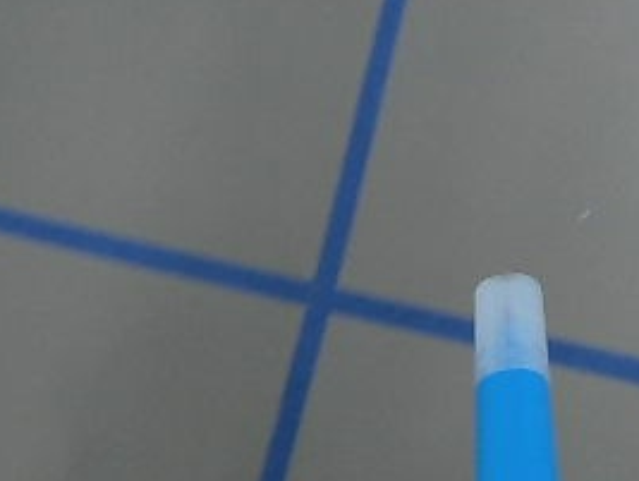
depth of the surface at x=39, y=295: 47 centimetres.
the surface at x=39, y=295–the surface at x=637, y=338 distance: 24 centimetres.
the surface at x=221, y=369 depth value: 45 centimetres.
depth gap the surface at x=637, y=338 vs the surface at x=539, y=398: 23 centimetres.
the surface at x=350, y=360 distance to camera: 44 centimetres.
camera range to the surface at x=3, y=96: 49 centimetres.
the surface at x=487, y=460 camera range: 18 centimetres.
